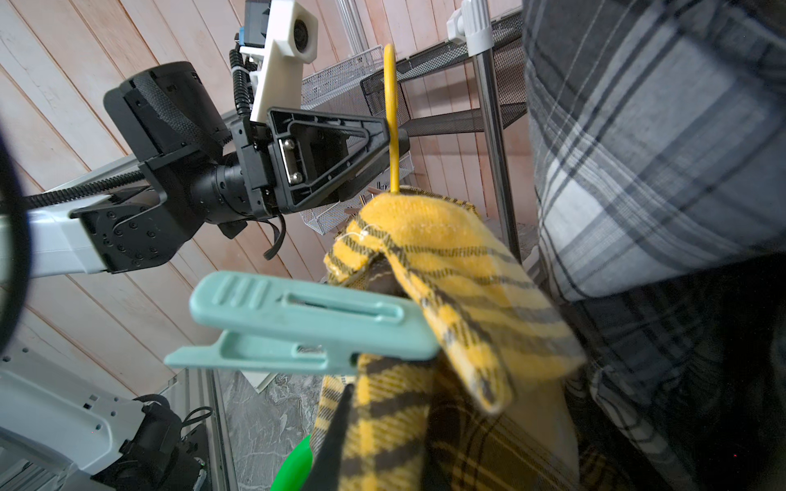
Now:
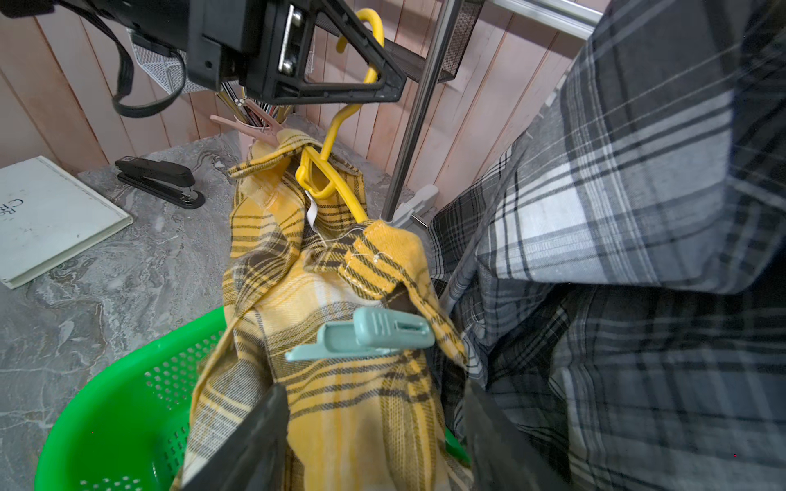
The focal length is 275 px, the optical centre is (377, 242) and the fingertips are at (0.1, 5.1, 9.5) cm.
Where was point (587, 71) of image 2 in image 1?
[531, 72]
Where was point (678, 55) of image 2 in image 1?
[577, 19]
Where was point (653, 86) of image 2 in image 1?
[575, 54]
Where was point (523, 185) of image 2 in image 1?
[542, 197]
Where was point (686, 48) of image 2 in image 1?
[578, 10]
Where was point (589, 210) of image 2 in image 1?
[599, 195]
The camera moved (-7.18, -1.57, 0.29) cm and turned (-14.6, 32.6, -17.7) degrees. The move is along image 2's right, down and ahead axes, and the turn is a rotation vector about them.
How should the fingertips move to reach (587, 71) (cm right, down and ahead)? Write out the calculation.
Match in image 1: (531, 72)
Lens distortion: small
With the camera's turn undone = (531, 72) rotated by (14.6, -32.6, 17.7) degrees = (425, 38)
Parallax in x = 425 - 587 = -162 px
Pixels from centre = 425 - 377 = 48 px
Depth = (focal length * move right - pixels from centre * move ahead) / parallax = (275 * (-7.18) - 48 * 0.29) / (-162) = (-1974.5 - 13.92) / (-162) = -1988.42 / (-162) = 12.3 cm
Right of the camera: about 9.5 cm
Down from the camera: about -7.2 cm
From the fingertips = (right, down, depth) - fingertips = (9.5, -7.2, 12.3) - (0.1, 5.1, 9.5) = (9.4, -12.3, 2.8) cm
Would the fingertips close on that exact spot? no
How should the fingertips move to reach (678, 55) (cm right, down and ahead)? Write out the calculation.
Match in image 1: (577, 19)
Lens distortion: small
With the camera's turn undone = (577, 19) rotated by (14.6, -32.6, 17.7) degrees = (472, 14)
Parallax in x = 472 - 678 = -206 px
Pixels from centre = 472 - 377 = 95 px
Depth = (focal length * move right - pixels from centre * move ahead) / parallax = (275 * (-7.18) - 95 * 0.29) / (-206) = (-1974.5 - 27.55) / (-206) = -2002.05 / (-206) = 9.7 cm
Right of the camera: about 10.7 cm
Down from the camera: about -6.1 cm
From the fingertips = (right, down, depth) - fingertips = (10.7, -6.1, 9.7) - (0.1, 5.1, 9.5) = (10.6, -11.2, 0.2) cm
Would the fingertips close on that exact spot? no
